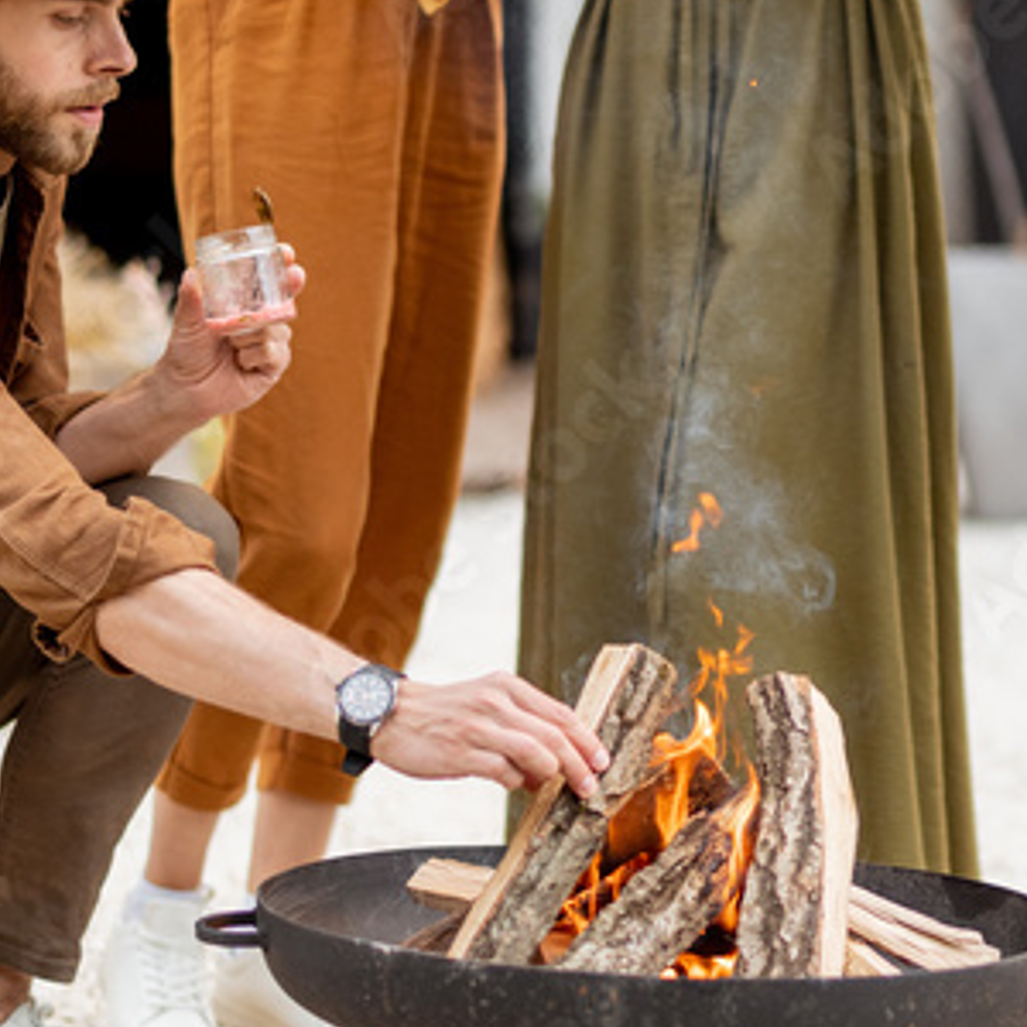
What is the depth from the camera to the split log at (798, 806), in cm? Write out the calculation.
Opposite edges: (805, 678), (794, 978)
True size across the view: about 28.2 cm
Size in pixels = sqrt((805 - 794)^2 + (978 - 678)^2) = 300 px
Focal length: about 3440 px
Distance from the camera = focal length * true size / size in pixels = 3440 * 28.2 / 300 = 323.4 cm
